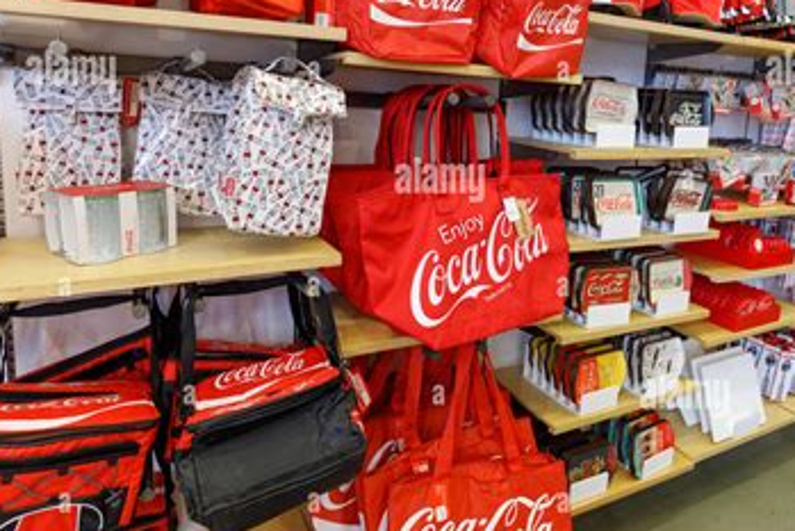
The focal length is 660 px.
What is the true length of the white bag with red print near <279, 151>, not its size in pixels in centimeters?
29.2

For a two-finger grasp, how wide is the white bag with red print near <279, 151> in centimeters?
17.5

How far from the camera would you say the white bag with red print near <279, 151> is in centimeters?
110.2

What's the straight distance from the red coca-cola cooler bag near <48, 443> over to the white bag with red print near <279, 151> in centimeters?
55.9

